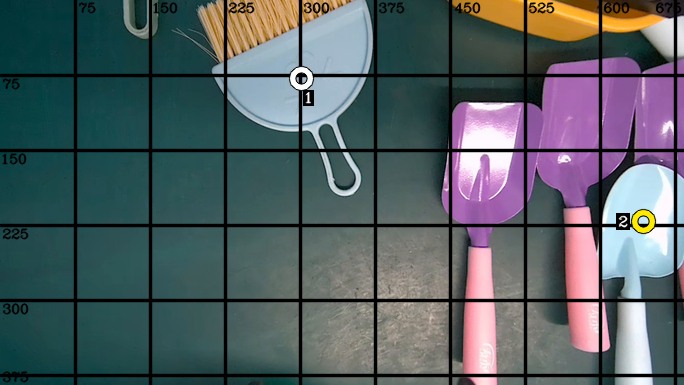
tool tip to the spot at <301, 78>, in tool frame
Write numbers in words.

left: four centimetres, then up: four centimetres, then forward: twenty centimetres

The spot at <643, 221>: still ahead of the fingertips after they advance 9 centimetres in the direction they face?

yes

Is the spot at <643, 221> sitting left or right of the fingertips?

right

